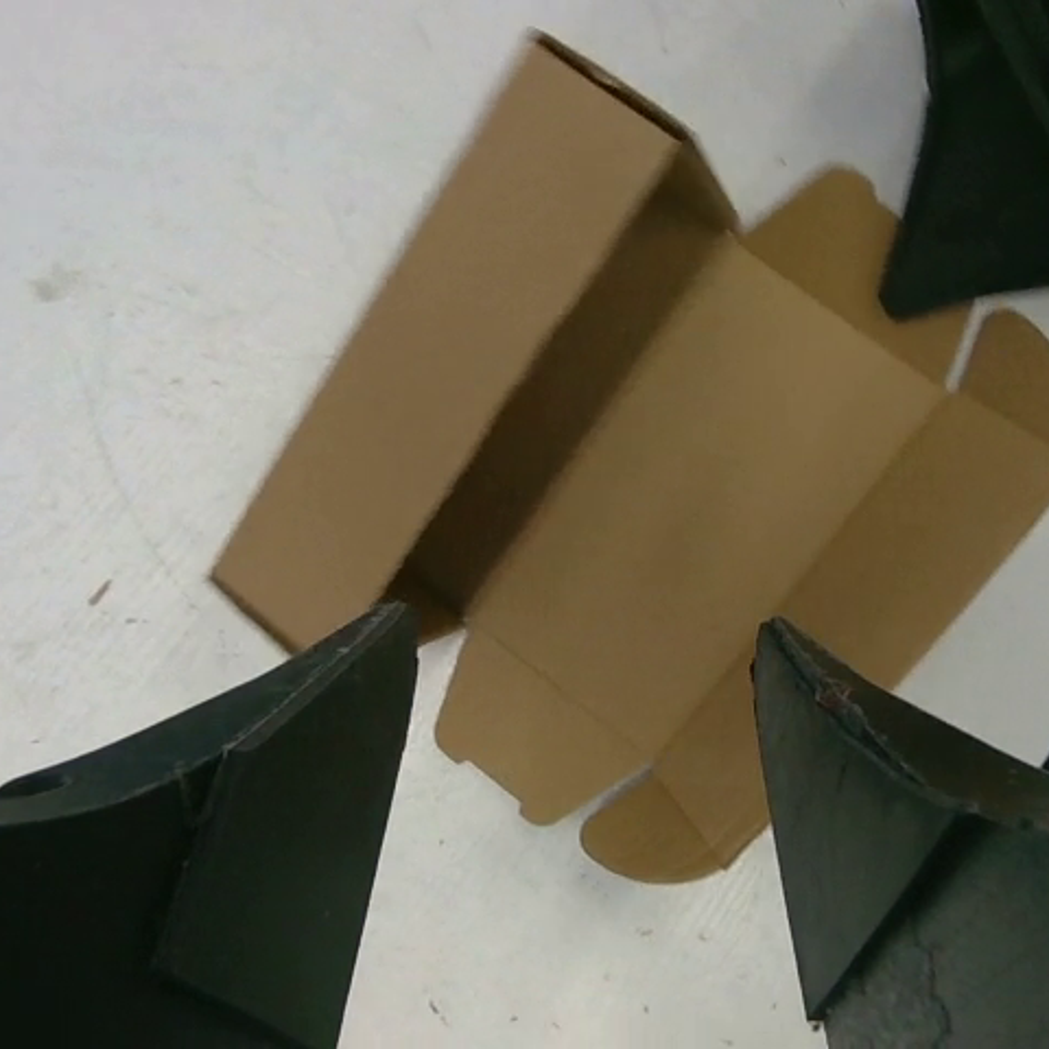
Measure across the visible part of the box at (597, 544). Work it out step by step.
Actual size ~ 28.5 cm
Endpoints: (449, 753), (861, 177)
Apparent size = sqrt((861 - 449)**2 + (753 - 177)**2) = 708 px
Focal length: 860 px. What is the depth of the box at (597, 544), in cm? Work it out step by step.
Distance = focal length * actual size / apparent size = 860 * 28.5 / 708 = 34.6 cm
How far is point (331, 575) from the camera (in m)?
0.236
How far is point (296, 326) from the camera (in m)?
0.349
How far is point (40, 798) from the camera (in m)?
0.069
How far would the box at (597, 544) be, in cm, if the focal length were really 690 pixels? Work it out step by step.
Distance = focal length * actual size / apparent size = 690 * 28.5 / 708 = 27.8 cm
